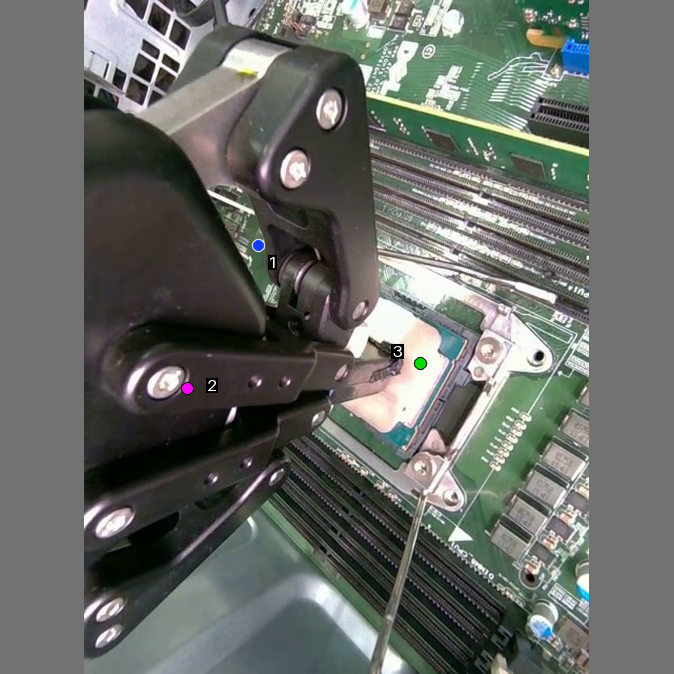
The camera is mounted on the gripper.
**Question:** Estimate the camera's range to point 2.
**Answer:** 6.8 cm

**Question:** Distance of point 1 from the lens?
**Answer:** 20.1 cm

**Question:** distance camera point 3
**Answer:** 14.6 cm

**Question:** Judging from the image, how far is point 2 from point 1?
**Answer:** 14.3 cm

